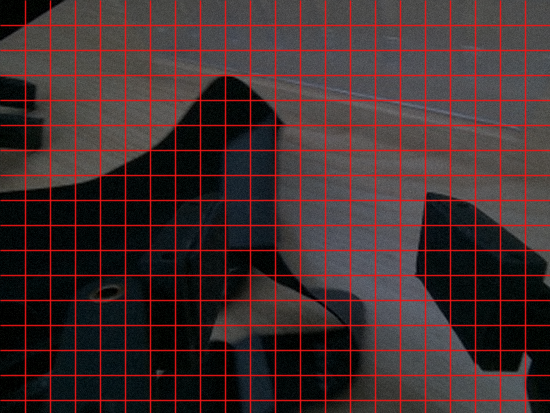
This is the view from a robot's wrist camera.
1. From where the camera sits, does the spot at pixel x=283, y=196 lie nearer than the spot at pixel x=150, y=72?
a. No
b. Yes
b
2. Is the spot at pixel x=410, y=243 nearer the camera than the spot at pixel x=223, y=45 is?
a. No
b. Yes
b
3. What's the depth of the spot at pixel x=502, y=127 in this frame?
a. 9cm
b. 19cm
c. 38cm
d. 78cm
b
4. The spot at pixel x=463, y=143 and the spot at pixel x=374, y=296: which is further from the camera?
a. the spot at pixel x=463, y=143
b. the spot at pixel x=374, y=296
a
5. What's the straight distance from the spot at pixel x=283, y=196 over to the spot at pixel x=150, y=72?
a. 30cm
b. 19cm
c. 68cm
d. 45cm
b
